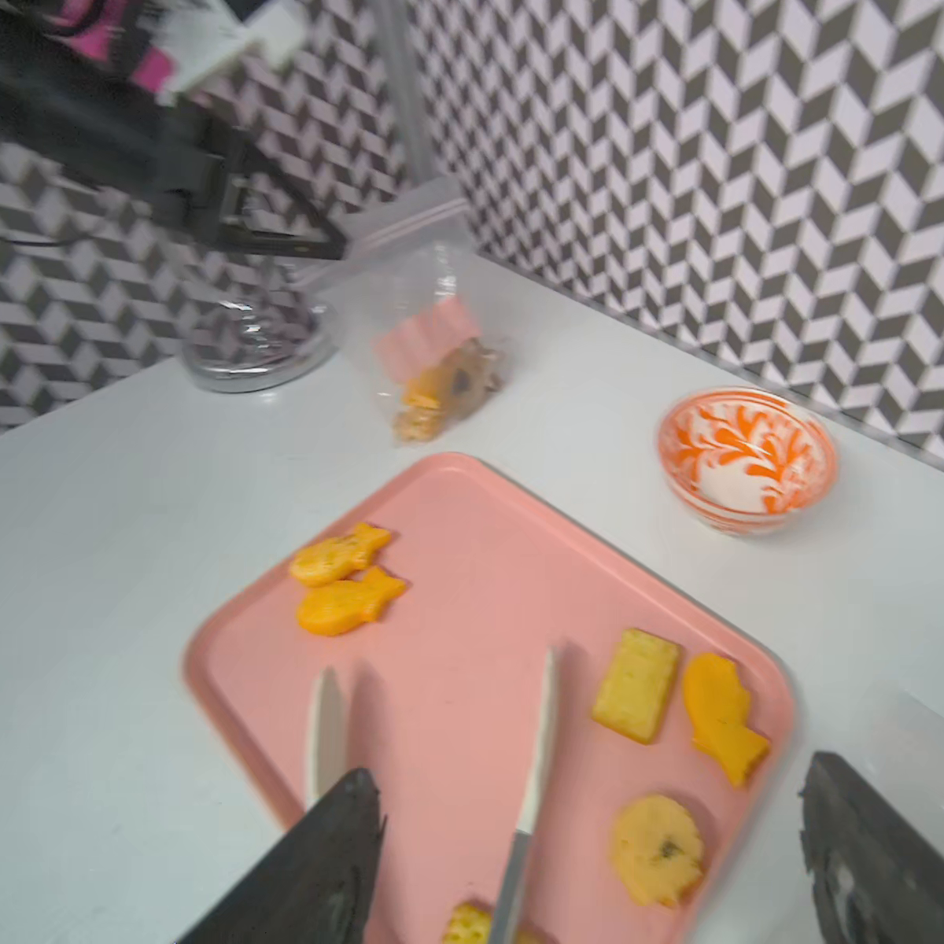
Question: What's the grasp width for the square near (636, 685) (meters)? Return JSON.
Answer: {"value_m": 0.036}

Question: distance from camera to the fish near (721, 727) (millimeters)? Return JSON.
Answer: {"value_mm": 279}

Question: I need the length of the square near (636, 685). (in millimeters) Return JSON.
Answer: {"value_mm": 56}

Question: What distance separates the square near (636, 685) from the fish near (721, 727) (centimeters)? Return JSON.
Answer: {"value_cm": 4.8}

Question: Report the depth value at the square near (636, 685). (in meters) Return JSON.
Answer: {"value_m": 0.296}

